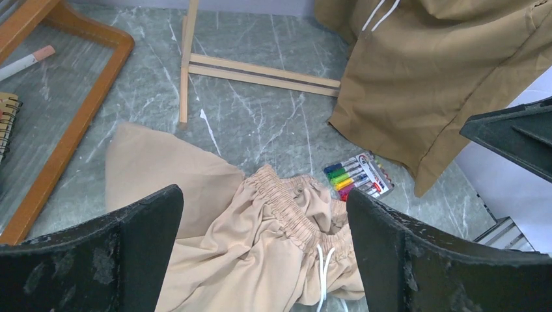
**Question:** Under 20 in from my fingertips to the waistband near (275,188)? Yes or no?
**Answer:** Yes.

